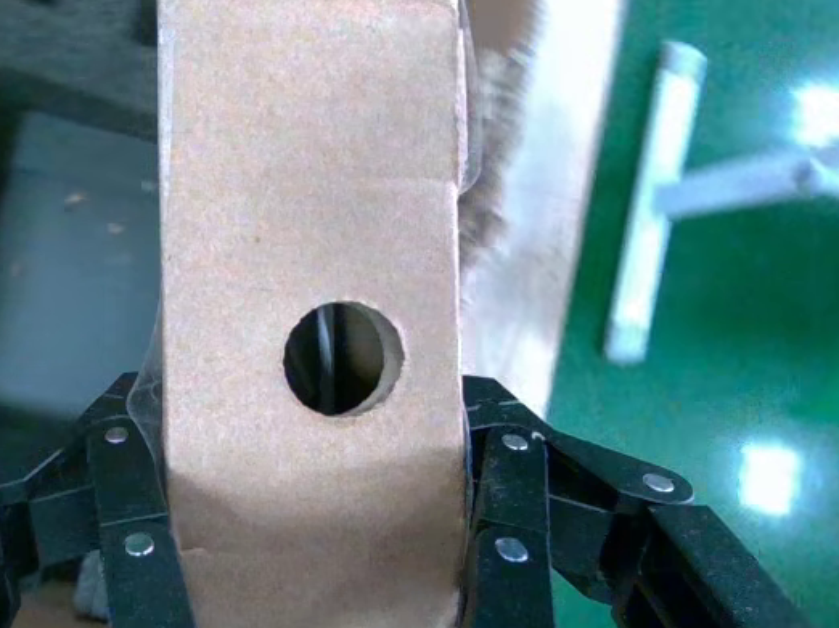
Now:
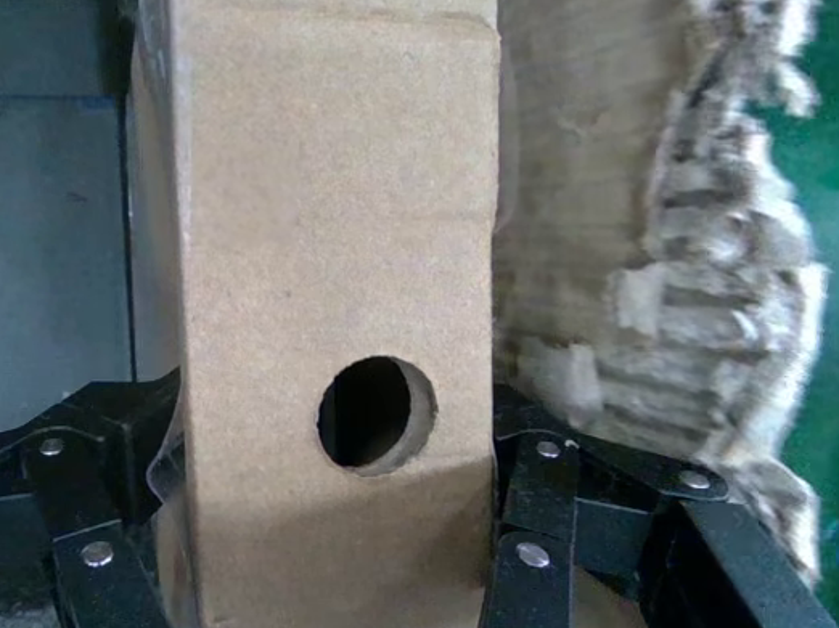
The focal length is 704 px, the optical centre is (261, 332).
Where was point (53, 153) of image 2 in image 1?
hidden
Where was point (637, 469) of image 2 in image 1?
on the gripper
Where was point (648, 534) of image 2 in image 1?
on the gripper
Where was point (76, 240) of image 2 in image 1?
hidden
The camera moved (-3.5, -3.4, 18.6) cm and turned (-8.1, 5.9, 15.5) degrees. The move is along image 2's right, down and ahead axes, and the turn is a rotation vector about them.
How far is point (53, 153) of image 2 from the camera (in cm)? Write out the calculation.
Match in image 1: hidden, so can't triangulate
Estimated depth ≈ 29.7 cm
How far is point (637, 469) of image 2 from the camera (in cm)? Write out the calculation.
Match in image 1: it moves with the camera, so can't triangulate
Estimated depth ≈ 10.9 cm
